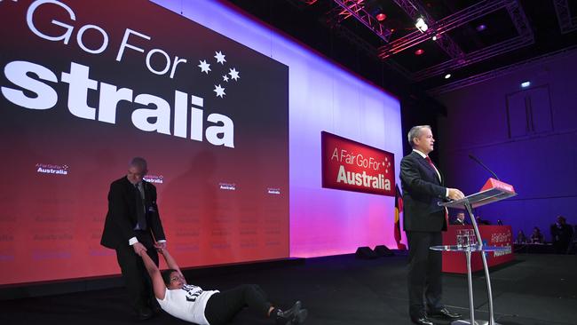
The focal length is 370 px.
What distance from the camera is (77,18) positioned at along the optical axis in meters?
4.15

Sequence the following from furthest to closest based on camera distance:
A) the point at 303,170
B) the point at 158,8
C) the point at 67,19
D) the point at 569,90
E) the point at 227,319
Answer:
the point at 569,90, the point at 303,170, the point at 158,8, the point at 67,19, the point at 227,319

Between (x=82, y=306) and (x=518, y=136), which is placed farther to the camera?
(x=518, y=136)

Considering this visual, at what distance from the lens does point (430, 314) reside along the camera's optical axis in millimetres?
2646

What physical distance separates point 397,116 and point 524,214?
15.0 ft

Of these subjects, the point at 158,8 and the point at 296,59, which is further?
the point at 296,59

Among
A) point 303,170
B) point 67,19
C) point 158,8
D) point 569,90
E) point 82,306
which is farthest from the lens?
point 569,90

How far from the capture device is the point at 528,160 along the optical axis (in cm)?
1062

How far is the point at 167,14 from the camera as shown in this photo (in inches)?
198

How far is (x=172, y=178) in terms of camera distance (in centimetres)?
475

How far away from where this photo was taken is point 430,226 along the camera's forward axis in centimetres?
253

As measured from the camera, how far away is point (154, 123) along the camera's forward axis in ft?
15.3

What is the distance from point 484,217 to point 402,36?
6.17 m

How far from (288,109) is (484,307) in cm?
461

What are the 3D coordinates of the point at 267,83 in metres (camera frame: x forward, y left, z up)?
(6.32, 0.36, 1.36)

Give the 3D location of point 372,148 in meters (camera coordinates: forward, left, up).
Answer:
(9.23, -2.11, 0.35)

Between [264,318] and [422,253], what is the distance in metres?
1.21

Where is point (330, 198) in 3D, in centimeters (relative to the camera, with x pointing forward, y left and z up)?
(765, -88, -75)

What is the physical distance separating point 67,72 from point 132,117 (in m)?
0.82

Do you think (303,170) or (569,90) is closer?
(303,170)

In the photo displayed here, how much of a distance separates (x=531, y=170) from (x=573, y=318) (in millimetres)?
9324

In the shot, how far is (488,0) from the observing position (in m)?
7.58

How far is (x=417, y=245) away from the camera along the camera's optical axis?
8.33ft
